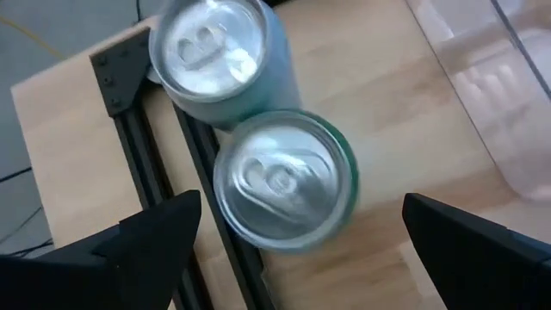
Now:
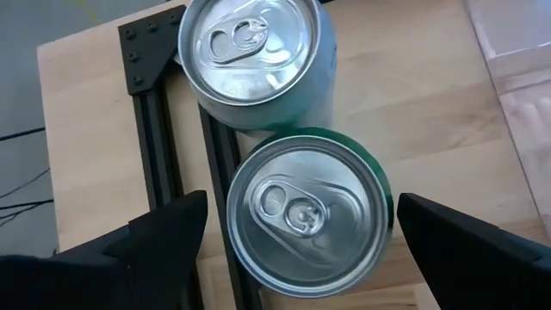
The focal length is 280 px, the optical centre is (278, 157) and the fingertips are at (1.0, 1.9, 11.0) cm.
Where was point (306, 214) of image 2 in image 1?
[282, 178]
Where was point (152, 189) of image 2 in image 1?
[145, 200]
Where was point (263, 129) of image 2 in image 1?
[236, 120]
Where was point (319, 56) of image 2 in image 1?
[273, 49]
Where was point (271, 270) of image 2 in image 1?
[260, 233]
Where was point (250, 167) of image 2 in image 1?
[228, 149]
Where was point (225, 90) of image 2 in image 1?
[199, 90]
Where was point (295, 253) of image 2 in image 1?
[278, 213]
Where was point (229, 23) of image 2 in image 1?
[192, 32]
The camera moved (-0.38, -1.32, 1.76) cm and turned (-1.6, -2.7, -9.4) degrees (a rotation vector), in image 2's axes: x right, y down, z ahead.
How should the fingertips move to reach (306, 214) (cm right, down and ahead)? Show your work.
Match in image 1: (282, 178)
Lens distortion: small
Without the rotation = (282, 178) rotated by (1.6, 2.7, 9.4) degrees = (292, 172)
Shift in y = 172 - 214 = -42 px
Pixels from centre = 172 - 157 = 15 px
Depth = (focal length * move down - pixels from centre * move ahead) / shift = (280 * (-1.32) - 15 * 1.76) / (-42) = (-369.6 - 26.4) / (-42) = -396 / (-42) = 9.4 cm
Right of the camera = (x - centre x) * depth / focal length = (306 - 278) * 9.4 / 280 = 0.9 cm
Down from the camera = (y - centre y) * depth / focal length = (214 - 157) * 9.4 / 280 = 1.9 cm
From the fingertips = (right, down, depth) - fingertips = (0.9, 1.9, 9.4) - (1.0, 1.9, 11.0) = (-0.1, 0.0, -1.6) cm
Is that point where the fingertips would close? yes
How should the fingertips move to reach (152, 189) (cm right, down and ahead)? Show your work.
Match in image 1: (145, 200)
Lens distortion: small
Without the rotation = (145, 200) rotated by (1.6, 2.7, 9.4) degrees = (157, 171)
Shift in y = 171 - 189 = -18 px
Pixels from centre = 171 - 157 = 14 px
Depth = (focal length * move down - pixels from centre * move ahead) / shift = (280 * (-1.32) - 14 * 1.76) / (-18) = (-369.6 - 24.64) / (-18) = -394.24 / (-18) = 21.9 cm
Right of the camera = (x - centre x) * depth / focal length = (152 - 278) * 21.9 / 280 = -9.9 cm
Down from the camera = (y - centre y) * depth / focal length = (189 - 157) * 21.9 / 280 = 2.5 cm
From the fingertips = (right, down, depth) - fingertips = (-9.9, 2.5, 21.9) - (1.0, 1.9, 11.0) = (-10.9, 0.6, 10.9) cm
Is that point where the fingertips would close? no
